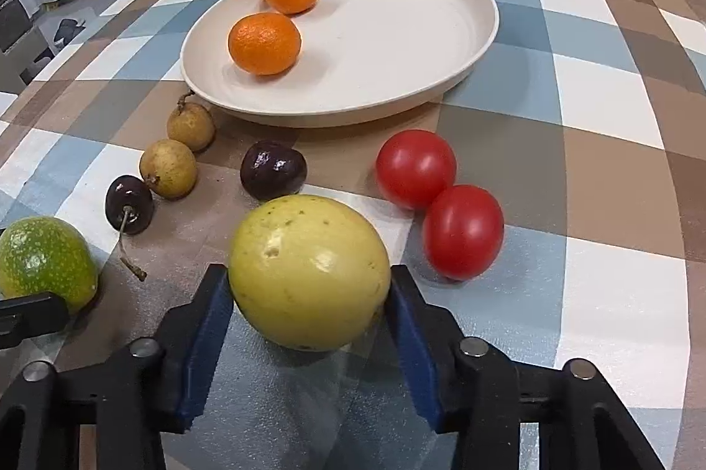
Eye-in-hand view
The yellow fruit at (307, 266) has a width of 4.7 centimetres.
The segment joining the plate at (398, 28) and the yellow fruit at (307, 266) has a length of 21.7 centimetres.
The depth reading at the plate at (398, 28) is 25.6 centimetres.
